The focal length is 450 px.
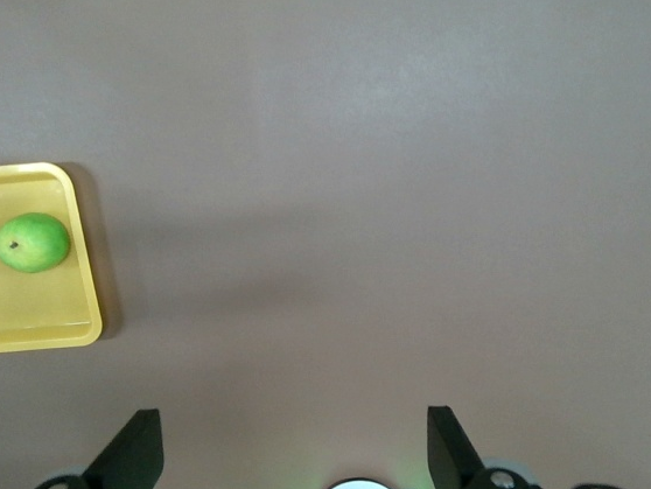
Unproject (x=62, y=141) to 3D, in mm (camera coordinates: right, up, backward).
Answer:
(-361, 141, -615)

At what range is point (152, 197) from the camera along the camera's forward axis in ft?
2.07

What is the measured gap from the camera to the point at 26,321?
2.213ft

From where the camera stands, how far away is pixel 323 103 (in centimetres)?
60.0

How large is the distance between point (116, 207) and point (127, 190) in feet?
0.10

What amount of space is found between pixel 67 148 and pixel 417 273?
0.52 metres

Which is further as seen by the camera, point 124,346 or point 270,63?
point 124,346

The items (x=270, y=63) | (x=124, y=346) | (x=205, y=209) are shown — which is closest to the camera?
(x=270, y=63)

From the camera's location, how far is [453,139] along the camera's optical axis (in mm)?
608

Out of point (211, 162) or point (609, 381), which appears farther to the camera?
point (609, 381)

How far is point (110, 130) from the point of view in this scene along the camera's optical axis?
611mm

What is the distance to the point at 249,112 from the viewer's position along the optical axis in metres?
0.60

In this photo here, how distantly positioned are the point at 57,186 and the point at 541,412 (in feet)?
2.61

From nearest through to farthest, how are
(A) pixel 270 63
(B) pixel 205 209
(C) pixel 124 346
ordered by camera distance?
(A) pixel 270 63
(B) pixel 205 209
(C) pixel 124 346

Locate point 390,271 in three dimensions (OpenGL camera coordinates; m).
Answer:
(0.093, -0.039, -0.651)

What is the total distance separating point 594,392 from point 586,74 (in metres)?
0.47

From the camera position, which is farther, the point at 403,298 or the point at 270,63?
the point at 403,298

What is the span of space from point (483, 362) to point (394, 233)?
9.63 inches

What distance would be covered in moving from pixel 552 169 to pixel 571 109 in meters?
0.08

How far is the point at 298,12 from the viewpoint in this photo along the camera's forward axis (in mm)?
575

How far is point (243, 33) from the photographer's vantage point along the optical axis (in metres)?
0.58

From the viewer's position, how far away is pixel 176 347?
0.68m

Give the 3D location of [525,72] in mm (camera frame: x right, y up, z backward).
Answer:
(261, 223, -588)
